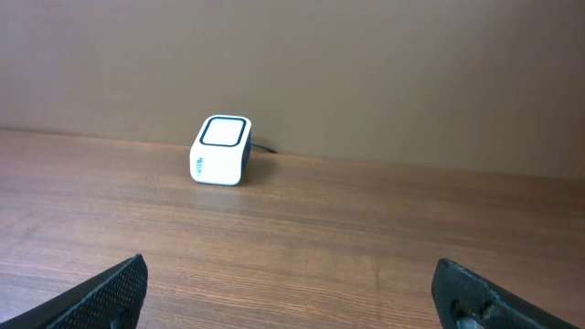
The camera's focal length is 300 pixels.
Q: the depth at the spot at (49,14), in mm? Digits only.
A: 577
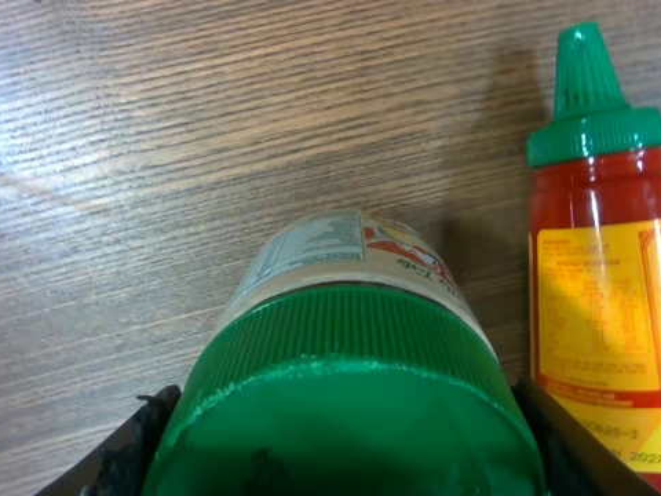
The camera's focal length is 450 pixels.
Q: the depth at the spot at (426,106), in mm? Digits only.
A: 161
